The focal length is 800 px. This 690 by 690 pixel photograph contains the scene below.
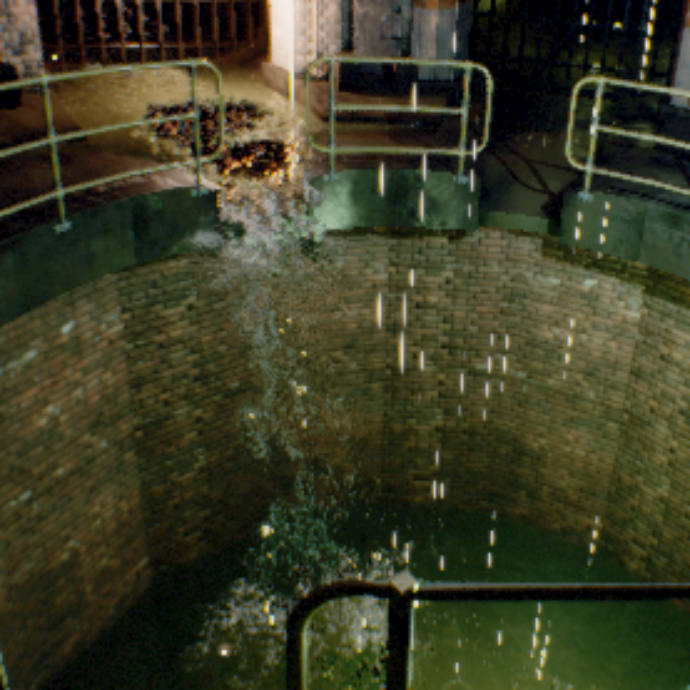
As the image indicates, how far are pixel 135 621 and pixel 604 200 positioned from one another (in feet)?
24.4

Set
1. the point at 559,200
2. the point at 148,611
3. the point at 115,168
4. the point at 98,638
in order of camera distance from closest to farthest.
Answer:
the point at 115,168 → the point at 559,200 → the point at 98,638 → the point at 148,611

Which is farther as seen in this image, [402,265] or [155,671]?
[155,671]

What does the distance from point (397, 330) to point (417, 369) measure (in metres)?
0.63

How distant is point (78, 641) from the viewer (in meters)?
9.61

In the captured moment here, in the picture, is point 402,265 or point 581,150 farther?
point 581,150

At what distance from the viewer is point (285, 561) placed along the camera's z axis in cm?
1166

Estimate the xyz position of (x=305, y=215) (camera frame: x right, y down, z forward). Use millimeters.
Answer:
(-398, -1506, 9112)

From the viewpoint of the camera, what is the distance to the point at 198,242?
848 centimetres

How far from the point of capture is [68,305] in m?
8.03

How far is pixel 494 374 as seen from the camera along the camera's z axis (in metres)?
10.3

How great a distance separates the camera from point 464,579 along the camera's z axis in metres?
12.0

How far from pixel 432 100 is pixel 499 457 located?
5.09 m

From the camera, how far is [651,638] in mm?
10334

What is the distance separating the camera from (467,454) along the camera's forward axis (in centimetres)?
1096

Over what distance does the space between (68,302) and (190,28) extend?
10626mm

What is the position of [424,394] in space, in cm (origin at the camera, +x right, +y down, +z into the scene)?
(111, 61, 1060)

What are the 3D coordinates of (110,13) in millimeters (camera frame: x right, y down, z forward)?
(-5484, -8040, 19529)

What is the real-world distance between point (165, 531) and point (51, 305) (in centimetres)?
357

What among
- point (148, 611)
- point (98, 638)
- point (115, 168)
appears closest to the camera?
point (115, 168)

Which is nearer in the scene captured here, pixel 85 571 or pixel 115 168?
pixel 115 168

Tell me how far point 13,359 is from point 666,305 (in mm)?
6599

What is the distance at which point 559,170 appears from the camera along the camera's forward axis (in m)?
9.69
